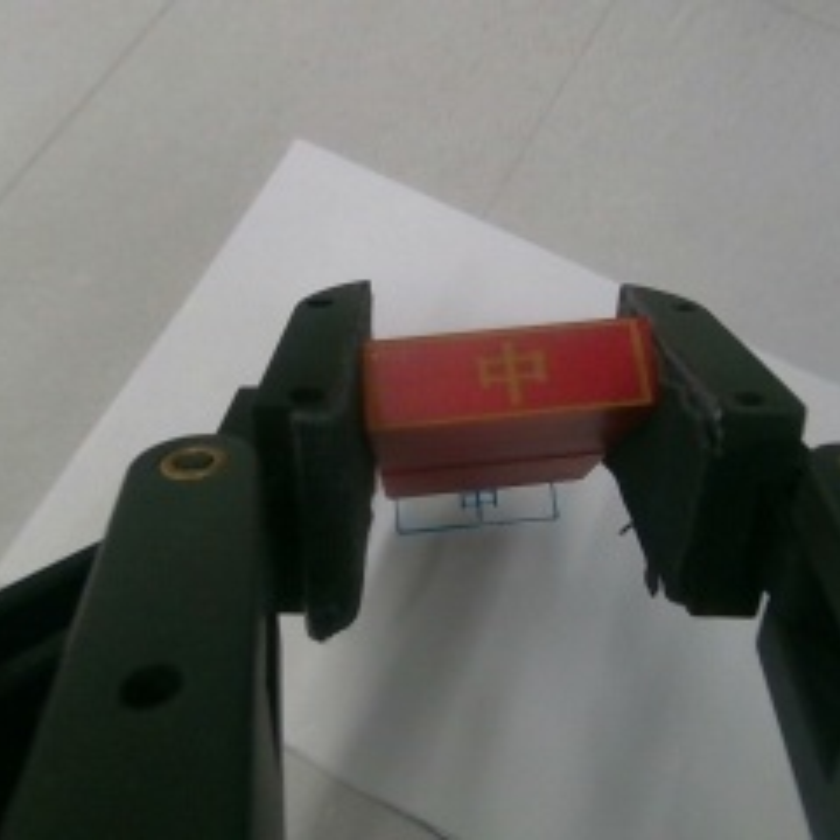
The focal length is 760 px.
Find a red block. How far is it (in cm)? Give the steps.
Pixel: (498, 407)
Edge pixels: (370, 420), (656, 394)
Size in the image = √((656 − 370)² + (420 − 394)²) = 287 px
Physical size ≈ 3.5 cm
Depth = focal length × physical size / size in the image = 760 × 3.5 / 287 = 9.3 cm
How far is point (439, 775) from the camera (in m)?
0.127
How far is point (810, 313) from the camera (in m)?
0.160
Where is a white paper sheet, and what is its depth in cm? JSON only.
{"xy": [526, 701], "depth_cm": 13.1}
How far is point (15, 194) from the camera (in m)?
0.160
